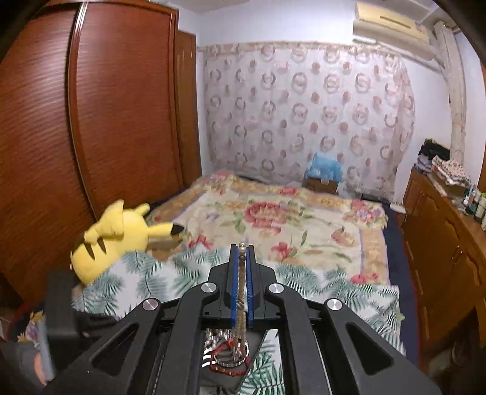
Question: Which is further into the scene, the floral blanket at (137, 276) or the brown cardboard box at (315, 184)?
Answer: the brown cardboard box

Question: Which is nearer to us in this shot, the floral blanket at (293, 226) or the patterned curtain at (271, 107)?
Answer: the floral blanket

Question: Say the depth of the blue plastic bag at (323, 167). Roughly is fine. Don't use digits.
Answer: one thousand seven hundred fifty-one millimetres

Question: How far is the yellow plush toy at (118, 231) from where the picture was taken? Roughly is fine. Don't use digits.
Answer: six hundred four millimetres

